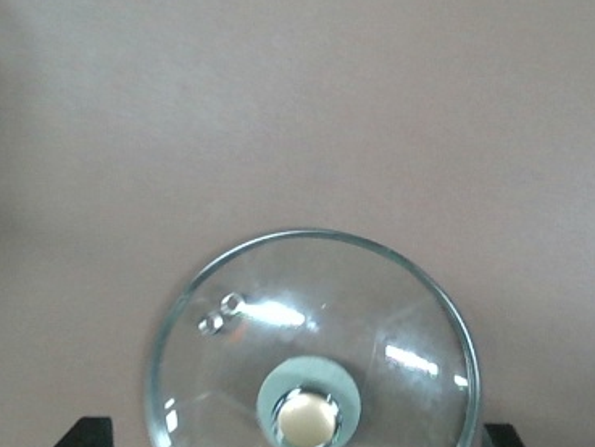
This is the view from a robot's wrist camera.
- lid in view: Yes
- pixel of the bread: Not found
